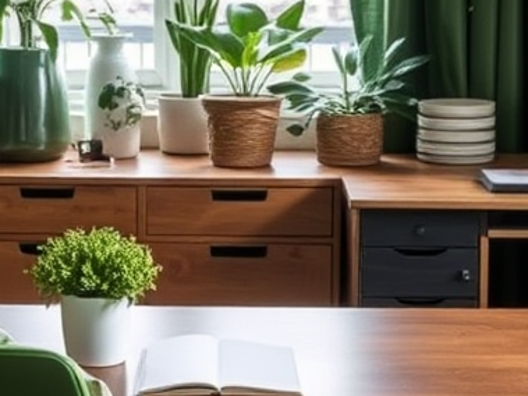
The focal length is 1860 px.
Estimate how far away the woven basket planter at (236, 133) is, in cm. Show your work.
Endpoints: (203, 109), (280, 109)
Real size ~ 19.0 cm
Apparent size = 280 - 203 = 77 px
Depth = focal length * real size / apparent size = 1860 * 19.0 / 77 = 459.0 cm
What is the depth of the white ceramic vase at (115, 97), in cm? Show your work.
Endpoints: (114, 36), (114, 158)
Real size ~ 31.0 cm
Apparent size = 158 - 36 = 122 px
Depth = focal length * real size / apparent size = 1860 * 31.0 / 122 = 472.6 cm
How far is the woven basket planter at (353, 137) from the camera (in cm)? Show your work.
Endpoints: (315, 140), (384, 140)
Real size ~ 17.1 cm
Apparent size = 384 - 315 = 69 px
Depth = focal length * real size / apparent size = 1860 * 17.1 / 69 = 461.0 cm
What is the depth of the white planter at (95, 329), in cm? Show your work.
Endpoints: (94, 297), (94, 371)
Real size ~ 10.8 cm
Apparent size = 371 - 297 = 74 px
Depth = focal length * real size / apparent size = 1860 * 10.8 / 74 = 271.5 cm
